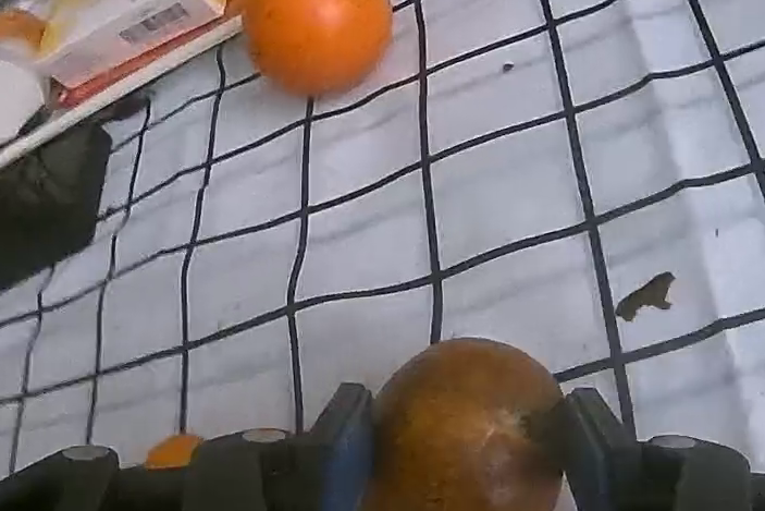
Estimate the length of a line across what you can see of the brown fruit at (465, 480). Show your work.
True size: about 3.1 cm
Edge pixels: (374, 450), (552, 510)
Size in pixels = sqrt((552 - 374)^2 + (510 - 450)^2) = 188 px
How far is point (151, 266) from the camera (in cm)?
28.4
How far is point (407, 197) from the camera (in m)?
0.24
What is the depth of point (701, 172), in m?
0.20
